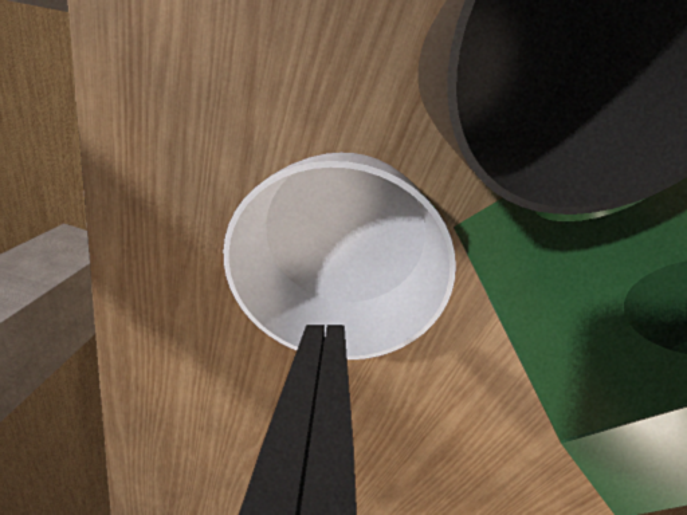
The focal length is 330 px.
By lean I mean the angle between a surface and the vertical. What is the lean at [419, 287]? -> 9 deg
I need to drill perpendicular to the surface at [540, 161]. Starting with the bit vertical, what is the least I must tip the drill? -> 88 deg
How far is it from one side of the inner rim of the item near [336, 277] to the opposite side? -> 0.111 metres
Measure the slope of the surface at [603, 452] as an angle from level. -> 0 deg
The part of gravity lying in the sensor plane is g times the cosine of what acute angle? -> 60 deg
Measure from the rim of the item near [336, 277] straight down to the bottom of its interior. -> 0.045 metres
